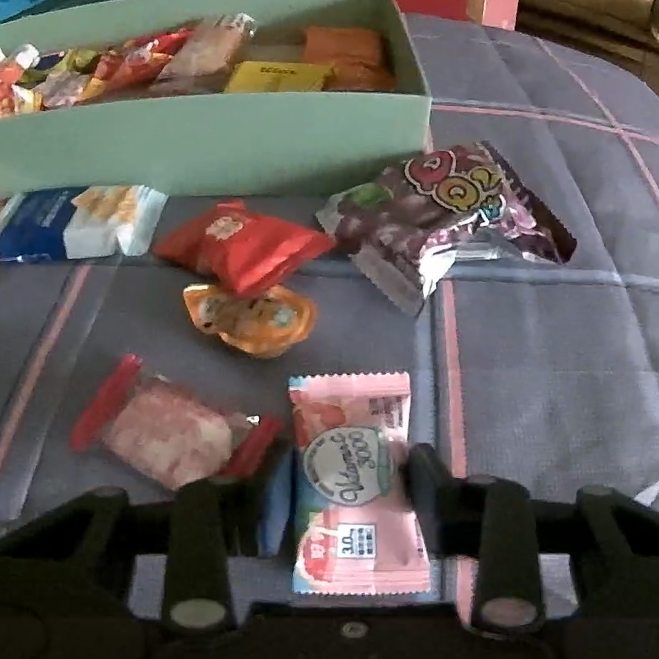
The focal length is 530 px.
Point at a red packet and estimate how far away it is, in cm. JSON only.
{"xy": [246, 245], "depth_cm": 21.0}
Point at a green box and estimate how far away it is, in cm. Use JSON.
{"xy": [161, 146], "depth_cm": 23.8}
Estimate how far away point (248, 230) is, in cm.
21.6
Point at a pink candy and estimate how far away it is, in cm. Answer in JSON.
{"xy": [168, 430], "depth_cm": 16.1}
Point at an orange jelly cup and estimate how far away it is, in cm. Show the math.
Pixel: (253, 317)
Endpoints: (190, 320), (314, 323)
Span in pixels = √((314 − 190)² + (323 − 320)²) = 124 px
Actual span ≈ 4.7 cm
Depth = focal length × actual span / span in pixels = 530 × 4.7 / 124 = 20.1 cm
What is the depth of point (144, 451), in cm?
15.8
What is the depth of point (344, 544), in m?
0.127
